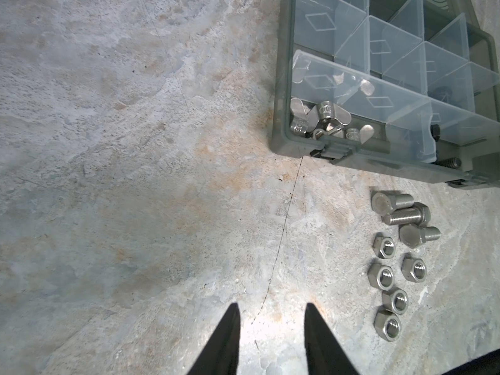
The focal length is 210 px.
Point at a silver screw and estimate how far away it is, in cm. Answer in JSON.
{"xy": [417, 215], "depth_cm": 24.0}
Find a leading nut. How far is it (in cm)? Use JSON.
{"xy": [381, 280], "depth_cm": 23.1}
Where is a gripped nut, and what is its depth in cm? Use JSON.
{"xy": [387, 324], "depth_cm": 22.3}
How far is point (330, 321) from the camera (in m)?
0.209
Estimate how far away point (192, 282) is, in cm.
17.5
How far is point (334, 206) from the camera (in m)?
0.229
